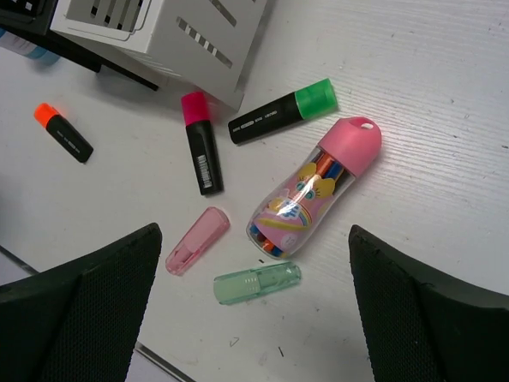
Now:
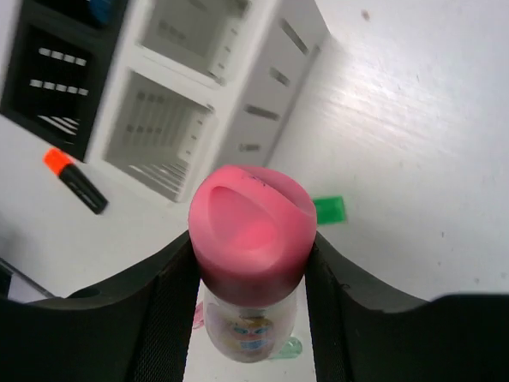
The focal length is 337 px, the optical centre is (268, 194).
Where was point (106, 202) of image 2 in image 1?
[91, 150]
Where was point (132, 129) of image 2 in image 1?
[100, 0]
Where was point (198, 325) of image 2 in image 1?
[180, 273]
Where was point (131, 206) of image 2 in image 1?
[115, 148]
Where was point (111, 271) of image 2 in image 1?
[91, 225]
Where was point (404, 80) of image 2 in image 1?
out of view
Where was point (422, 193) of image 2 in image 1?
[420, 59]
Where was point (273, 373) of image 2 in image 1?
[269, 321]
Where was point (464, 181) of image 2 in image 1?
[466, 34]
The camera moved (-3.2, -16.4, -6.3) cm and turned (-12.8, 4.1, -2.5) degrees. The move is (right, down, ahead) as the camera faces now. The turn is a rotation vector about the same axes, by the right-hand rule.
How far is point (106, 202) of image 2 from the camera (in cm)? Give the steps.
In image 1: (91, 150)
Lens distortion: small
Without the rotation = (91, 150) rotated by (12.8, -4.1, 2.5) degrees = (51, 57)
Parallax in y = 57 - 202 = -145 px
Pixels from centre = 57 - 194 = -137 px
Depth = (focal length × move down - pixels from centre × move ahead) / parallax = (337 × (-16.4) - (-137) × (-6.3)) / (-145) = (-5526.8 - 863.1) / (-145) = -6389.9 / (-145) = 44.1 cm
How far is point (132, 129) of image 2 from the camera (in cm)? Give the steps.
In image 1: (100, 0)
Lens distortion: small
Without the rotation = (100, 0) rotated by (12.8, -4.1, 2.5) degrees = (46, -140)
Parallax in y = -140 - 129 = -269 px
Pixels from centre = -140 - 194 = -334 px
Depth = (focal length × move down - pixels from centre × move ahead) / parallax = (337 × (-16.4) - (-334) × (-6.3)) / (-269) = (-5526.8 - 2104.2) / (-269) = -7631 / (-269) = 28.4 cm
